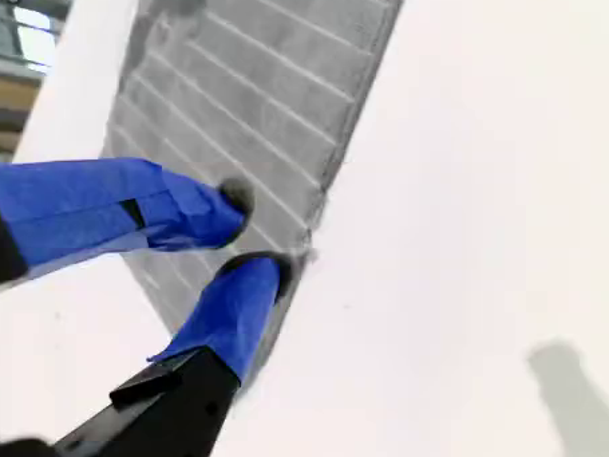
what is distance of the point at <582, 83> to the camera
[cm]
Roughly 22.7 centimetres.
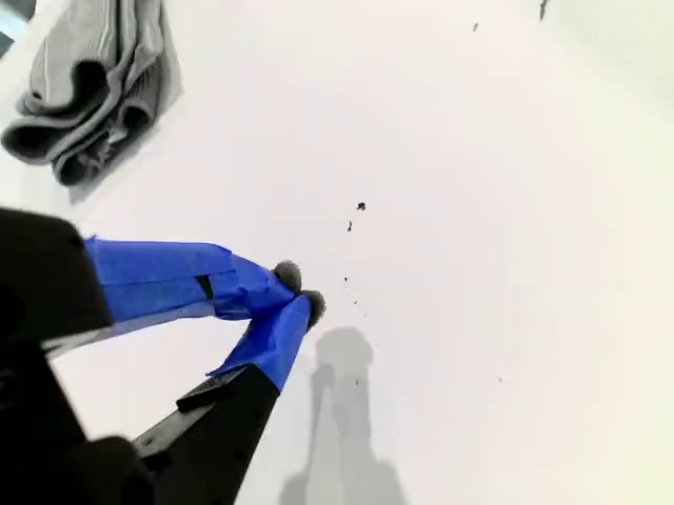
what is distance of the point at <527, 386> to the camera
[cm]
Roughly 12.3 centimetres.
